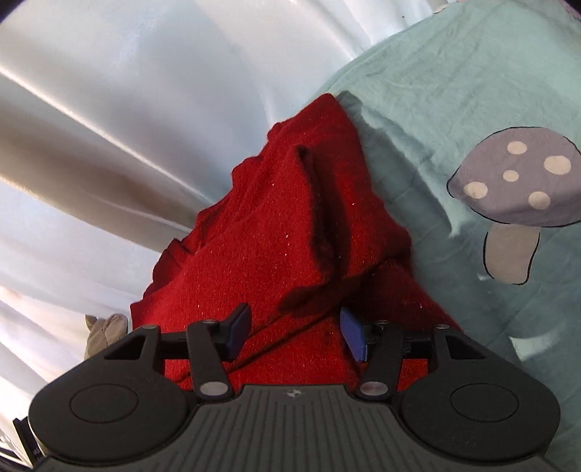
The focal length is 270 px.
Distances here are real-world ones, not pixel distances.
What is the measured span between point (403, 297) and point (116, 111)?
14.89 inches

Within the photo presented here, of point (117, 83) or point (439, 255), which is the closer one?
point (439, 255)

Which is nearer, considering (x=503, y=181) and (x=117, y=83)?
(x=503, y=181)

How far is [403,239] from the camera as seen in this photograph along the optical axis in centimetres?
14.3

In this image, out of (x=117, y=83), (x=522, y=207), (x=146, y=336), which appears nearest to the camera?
(x=146, y=336)

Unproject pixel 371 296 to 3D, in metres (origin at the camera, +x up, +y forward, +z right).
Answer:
(-0.026, 0.138, 0.041)

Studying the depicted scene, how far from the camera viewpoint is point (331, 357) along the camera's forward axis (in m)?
0.151

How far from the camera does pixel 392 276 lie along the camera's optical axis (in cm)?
13.2

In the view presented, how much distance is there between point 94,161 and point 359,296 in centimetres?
40.6

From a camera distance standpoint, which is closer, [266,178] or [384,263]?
[384,263]

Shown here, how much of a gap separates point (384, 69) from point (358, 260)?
8.55 inches

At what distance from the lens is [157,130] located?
1.028 feet

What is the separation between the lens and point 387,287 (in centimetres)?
13.2

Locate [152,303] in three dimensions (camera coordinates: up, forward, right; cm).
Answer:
(-9.0, 38.0, -22.3)

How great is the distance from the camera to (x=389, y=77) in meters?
0.216

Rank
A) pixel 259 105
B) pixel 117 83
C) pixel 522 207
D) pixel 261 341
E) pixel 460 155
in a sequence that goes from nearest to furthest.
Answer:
pixel 522 207 < pixel 460 155 < pixel 261 341 < pixel 117 83 < pixel 259 105

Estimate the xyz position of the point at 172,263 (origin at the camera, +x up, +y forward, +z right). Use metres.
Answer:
(-0.028, 0.396, -0.191)

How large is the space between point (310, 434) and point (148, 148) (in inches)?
15.29

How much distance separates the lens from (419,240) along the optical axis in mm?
152

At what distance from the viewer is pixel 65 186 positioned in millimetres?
303

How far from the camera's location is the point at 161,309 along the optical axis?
336mm

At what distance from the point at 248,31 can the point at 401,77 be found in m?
0.193
